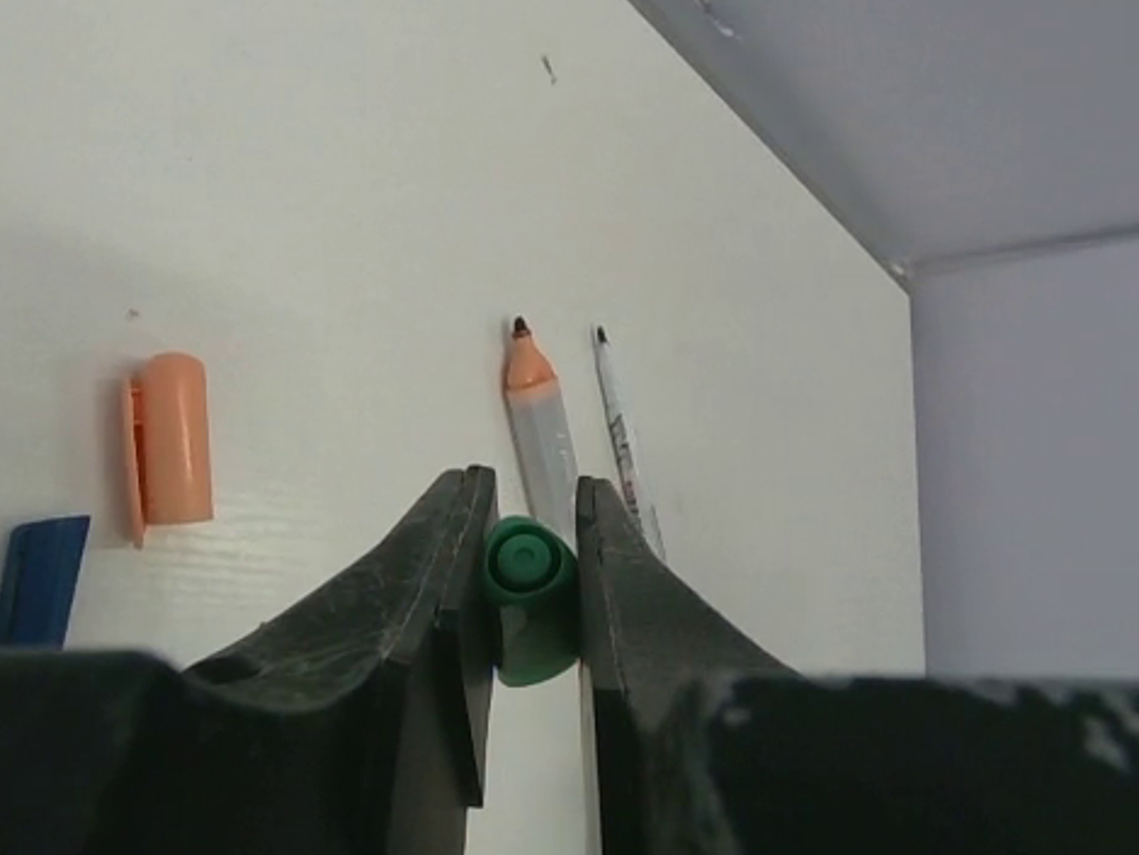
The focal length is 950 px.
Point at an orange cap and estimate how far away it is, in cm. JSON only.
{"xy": [163, 397], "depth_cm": 21.7}
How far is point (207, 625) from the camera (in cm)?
24.1
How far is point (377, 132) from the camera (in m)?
0.311
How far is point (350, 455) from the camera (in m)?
0.287
